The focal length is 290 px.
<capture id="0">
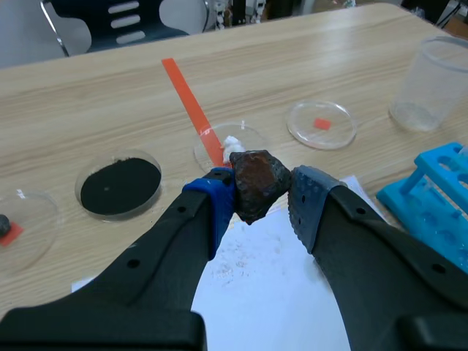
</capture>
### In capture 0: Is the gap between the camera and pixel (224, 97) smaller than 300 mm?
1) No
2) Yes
1

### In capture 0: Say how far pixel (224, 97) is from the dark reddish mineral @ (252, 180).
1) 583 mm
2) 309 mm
2

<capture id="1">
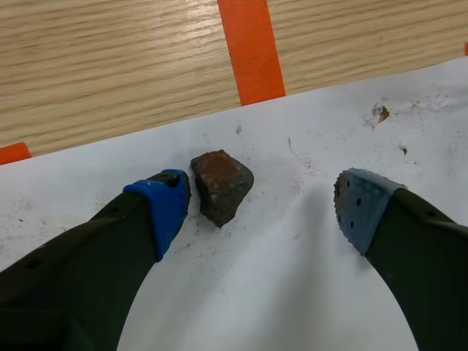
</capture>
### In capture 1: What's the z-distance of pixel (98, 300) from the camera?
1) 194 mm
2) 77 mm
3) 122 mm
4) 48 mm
2

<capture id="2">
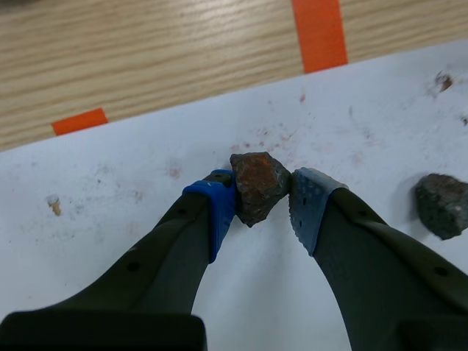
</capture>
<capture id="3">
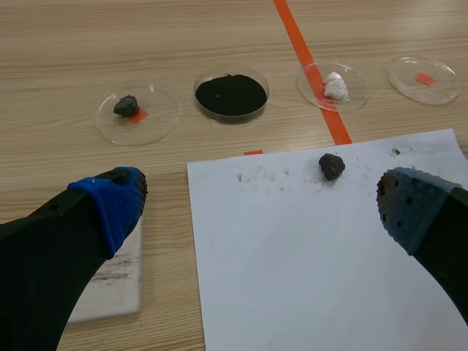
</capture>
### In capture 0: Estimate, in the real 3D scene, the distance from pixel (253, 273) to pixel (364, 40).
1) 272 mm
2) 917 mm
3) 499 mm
3

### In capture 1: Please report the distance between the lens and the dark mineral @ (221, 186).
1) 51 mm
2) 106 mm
2

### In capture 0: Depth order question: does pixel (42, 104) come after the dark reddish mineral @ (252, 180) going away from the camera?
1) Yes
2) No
1

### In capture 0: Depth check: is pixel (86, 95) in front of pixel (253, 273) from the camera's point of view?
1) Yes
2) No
2

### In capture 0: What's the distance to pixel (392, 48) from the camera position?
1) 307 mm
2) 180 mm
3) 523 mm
3

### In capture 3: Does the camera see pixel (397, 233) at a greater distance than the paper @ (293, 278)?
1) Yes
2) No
2

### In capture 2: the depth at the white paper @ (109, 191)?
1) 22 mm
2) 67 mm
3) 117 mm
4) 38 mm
3

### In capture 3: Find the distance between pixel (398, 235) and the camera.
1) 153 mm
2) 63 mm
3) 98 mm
3

